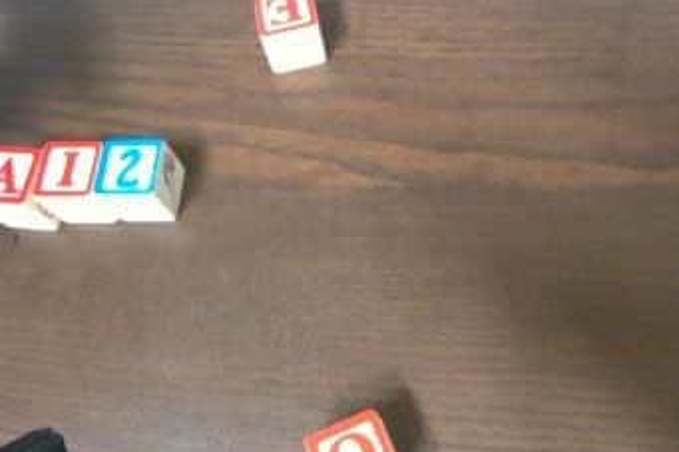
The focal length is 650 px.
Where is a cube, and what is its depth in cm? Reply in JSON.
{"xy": [287, 16], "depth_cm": 32.5}
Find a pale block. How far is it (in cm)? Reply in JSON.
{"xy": [140, 172], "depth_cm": 29.7}
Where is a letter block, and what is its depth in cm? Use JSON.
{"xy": [66, 194], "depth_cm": 29.6}
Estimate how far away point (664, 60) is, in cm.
33.0
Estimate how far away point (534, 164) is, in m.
0.314
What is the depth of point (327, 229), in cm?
31.1
